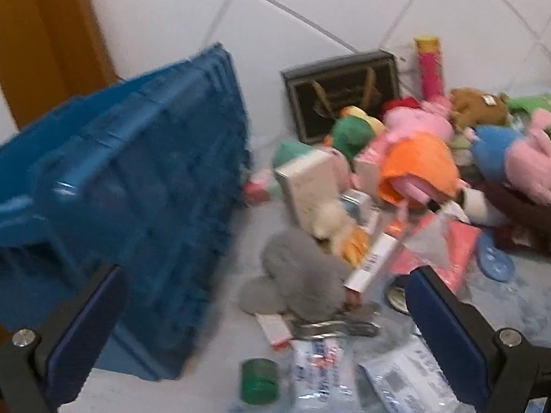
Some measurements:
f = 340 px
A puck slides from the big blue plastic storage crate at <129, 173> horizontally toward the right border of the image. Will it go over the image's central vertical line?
yes

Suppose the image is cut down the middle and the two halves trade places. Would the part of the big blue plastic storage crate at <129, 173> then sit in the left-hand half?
no

